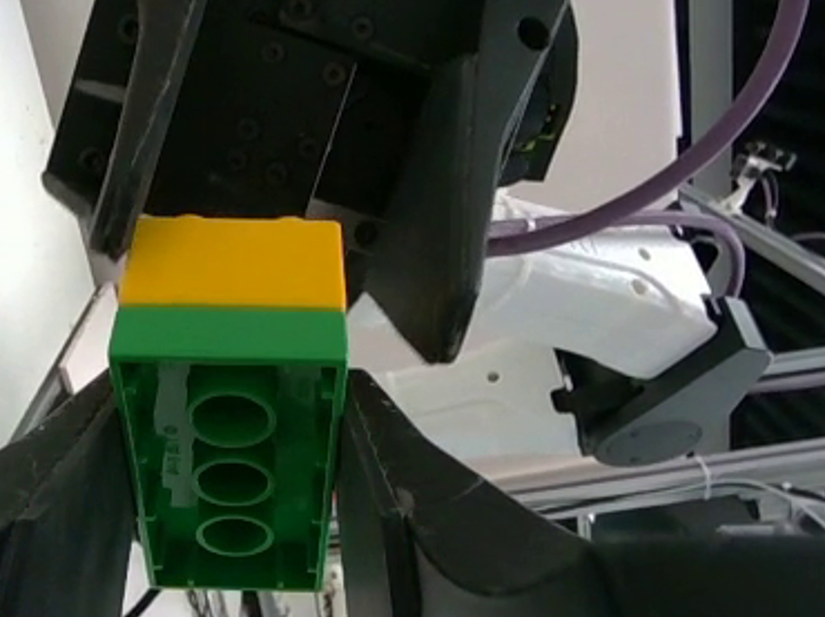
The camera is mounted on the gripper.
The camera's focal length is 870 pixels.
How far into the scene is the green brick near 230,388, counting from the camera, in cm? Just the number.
12.4
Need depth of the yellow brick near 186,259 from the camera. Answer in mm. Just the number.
130
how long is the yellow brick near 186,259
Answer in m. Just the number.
0.031
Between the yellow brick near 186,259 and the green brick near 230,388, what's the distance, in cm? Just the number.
2.1
